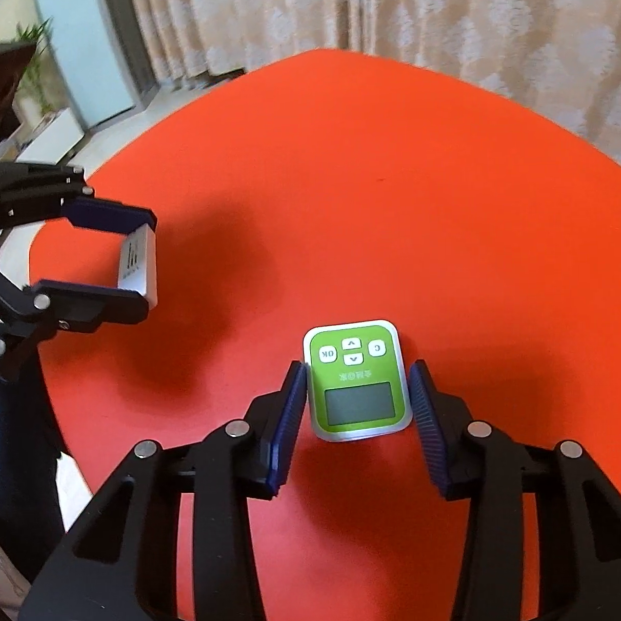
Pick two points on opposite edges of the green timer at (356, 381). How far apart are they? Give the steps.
Physical span ≈ 4.6 cm
Edge pixels: (349, 323), (364, 438)
Apparent span = √((364 - 349)² + (438 - 323)²) = 116 px
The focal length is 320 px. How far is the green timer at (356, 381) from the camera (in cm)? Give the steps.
Distance = focal length · physical span / apparent span = 320 · 4.6 / 116 = 12.7 cm
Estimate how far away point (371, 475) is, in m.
0.13
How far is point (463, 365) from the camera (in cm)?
15.3
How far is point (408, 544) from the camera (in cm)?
10.9
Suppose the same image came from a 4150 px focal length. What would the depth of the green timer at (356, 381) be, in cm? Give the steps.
Distance = focal length · physical span / apparent span = 4150 · 4.6 / 116 = 164.6 cm
